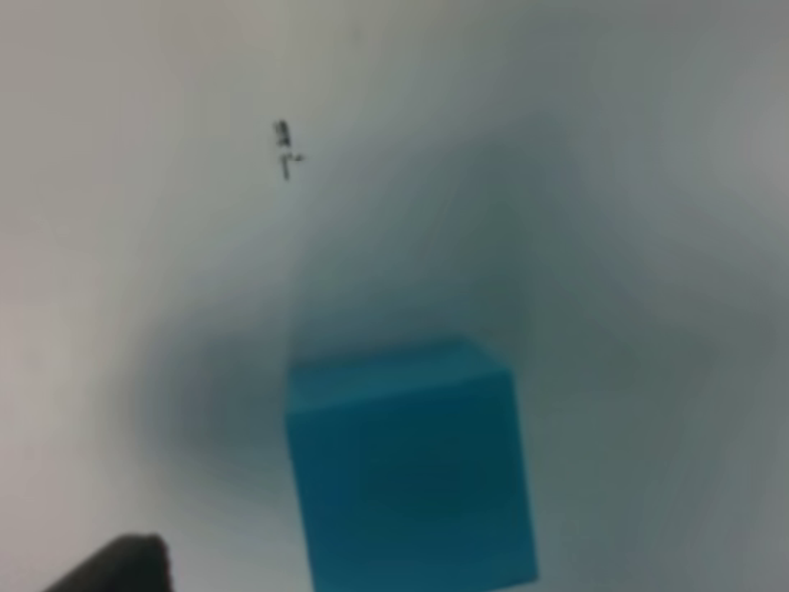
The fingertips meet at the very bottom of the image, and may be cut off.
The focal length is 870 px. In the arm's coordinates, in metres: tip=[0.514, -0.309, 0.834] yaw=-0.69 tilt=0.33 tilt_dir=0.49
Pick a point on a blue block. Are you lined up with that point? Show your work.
Blue block: pixel (410, 476)
Where the gripper would land: (444, 496)
Gap right in the picture ≈ -0.007 m
Gap up in the picture ≈ 0.003 m
Picture right, in the arm's axes = (cos(yaw), sin(yaw)) = (cos(-0.69), sin(-0.69)) = (0.771, -0.637)
Picture up, in the arm's axes = (-sin(yaw), cos(yaw)) = (0.637, 0.771)
Move = gap right * picture right + gap up * picture up = -0.007 * (0.771, -0.637) + 0.003 * (0.637, 0.771) = (-0.003, 0.007) m
Target = tip + move = (0.514, -0.309) + (-0.003, 0.007) = (0.511, -0.302) m
Length of the move = sqrt((-0.003)^2 + 0.007^2) = 0.008 m
Lined up (within 0.02 m)? 0.008 < 0.02, so yes
